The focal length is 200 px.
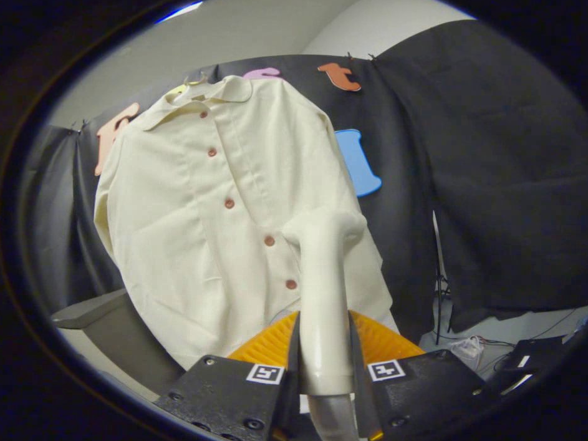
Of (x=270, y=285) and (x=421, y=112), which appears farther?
(x=421, y=112)

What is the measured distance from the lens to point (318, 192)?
327mm

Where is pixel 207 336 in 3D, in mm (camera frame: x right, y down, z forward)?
(-135, 189, 235)

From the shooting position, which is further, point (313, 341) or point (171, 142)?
point (171, 142)

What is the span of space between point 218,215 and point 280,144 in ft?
0.556

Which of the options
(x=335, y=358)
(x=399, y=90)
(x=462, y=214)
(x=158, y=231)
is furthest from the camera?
(x=399, y=90)

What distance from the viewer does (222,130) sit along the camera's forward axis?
311 mm

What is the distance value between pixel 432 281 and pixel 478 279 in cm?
27.9

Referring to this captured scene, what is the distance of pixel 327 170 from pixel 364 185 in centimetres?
43.6

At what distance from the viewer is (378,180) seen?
730mm

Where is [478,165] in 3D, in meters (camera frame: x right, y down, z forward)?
(0.753, -0.283, 0.562)

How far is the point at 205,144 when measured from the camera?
29.8cm

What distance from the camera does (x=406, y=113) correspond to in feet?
2.530

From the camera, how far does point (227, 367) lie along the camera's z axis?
0.063 metres

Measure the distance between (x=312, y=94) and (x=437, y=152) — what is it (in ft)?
2.143

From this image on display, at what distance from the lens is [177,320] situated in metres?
0.233

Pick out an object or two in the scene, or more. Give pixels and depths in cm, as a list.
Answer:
- cream garment steamer [324, 289]: 12.8 cm
- cream button-up shirt [215, 201]: 28.8 cm

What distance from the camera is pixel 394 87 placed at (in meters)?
0.778
